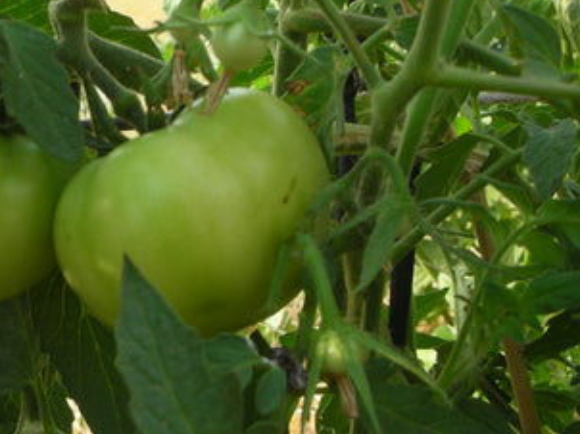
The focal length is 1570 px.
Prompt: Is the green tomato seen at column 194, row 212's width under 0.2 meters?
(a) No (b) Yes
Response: b

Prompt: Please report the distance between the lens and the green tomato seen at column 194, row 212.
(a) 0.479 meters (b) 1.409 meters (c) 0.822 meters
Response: a

